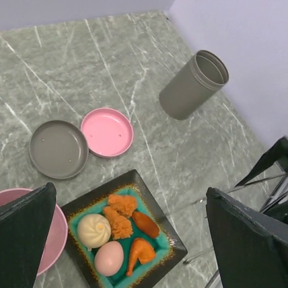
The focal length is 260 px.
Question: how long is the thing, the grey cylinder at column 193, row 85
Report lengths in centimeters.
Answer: About 18.7 centimeters.

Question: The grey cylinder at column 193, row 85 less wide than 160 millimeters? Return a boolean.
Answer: True

